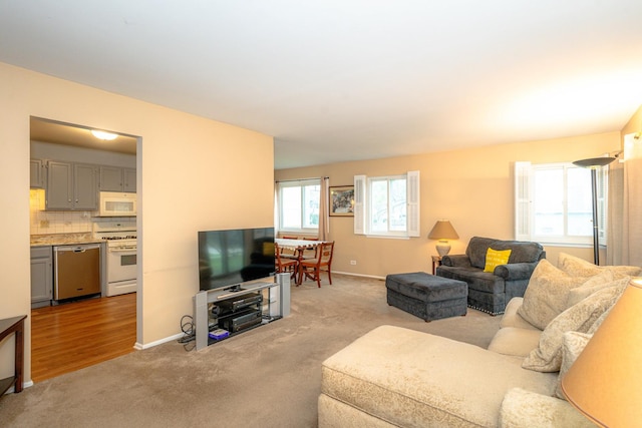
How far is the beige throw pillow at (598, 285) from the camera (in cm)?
199.9
